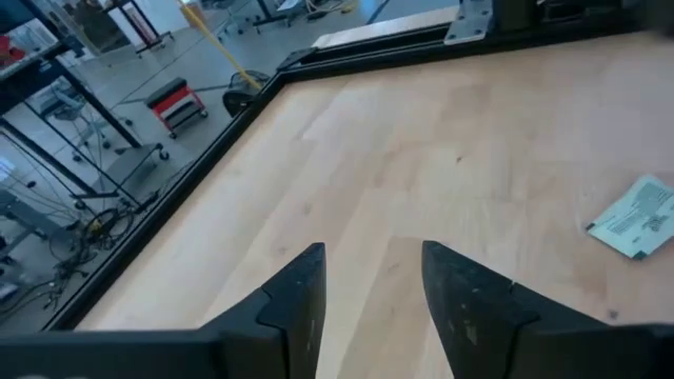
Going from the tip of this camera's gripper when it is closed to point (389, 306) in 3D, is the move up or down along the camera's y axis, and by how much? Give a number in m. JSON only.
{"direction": "down", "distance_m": 0.061}

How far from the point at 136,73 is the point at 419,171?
5.194 metres

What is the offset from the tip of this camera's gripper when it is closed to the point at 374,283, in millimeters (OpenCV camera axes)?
(16, 50, 149)

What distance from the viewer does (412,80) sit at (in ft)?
1.475

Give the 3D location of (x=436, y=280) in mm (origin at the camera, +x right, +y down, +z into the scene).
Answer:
(26, 24, 92)

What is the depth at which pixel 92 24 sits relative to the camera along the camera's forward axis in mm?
4549

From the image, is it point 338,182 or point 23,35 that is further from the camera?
point 23,35

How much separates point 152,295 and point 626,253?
1.300 ft

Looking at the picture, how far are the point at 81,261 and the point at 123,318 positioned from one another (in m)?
2.269

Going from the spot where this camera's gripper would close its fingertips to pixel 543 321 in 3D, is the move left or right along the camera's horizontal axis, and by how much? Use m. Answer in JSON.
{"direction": "right", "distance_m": 0.025}

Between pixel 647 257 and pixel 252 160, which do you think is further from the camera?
pixel 252 160

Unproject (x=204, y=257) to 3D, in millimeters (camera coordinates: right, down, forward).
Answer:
(-141, 67, 356)

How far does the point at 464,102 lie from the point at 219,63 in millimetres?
4217

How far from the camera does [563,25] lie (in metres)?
0.370

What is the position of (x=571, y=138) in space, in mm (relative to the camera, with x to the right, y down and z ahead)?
(194, -46, 284)

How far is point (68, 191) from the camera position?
257.5cm

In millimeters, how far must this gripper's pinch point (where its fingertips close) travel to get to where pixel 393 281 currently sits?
155

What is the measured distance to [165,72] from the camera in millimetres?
4271

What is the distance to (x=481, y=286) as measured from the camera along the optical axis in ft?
0.239

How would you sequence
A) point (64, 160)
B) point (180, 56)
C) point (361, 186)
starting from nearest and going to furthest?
point (361, 186), point (64, 160), point (180, 56)

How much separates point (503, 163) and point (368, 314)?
6.77 inches

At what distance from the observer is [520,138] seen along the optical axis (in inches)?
11.99

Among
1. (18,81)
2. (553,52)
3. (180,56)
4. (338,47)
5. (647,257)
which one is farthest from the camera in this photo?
(180,56)

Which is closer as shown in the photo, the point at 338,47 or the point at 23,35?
the point at 338,47

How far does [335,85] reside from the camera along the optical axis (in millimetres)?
525

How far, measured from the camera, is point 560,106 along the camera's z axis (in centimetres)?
31.3

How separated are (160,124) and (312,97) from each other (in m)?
3.365
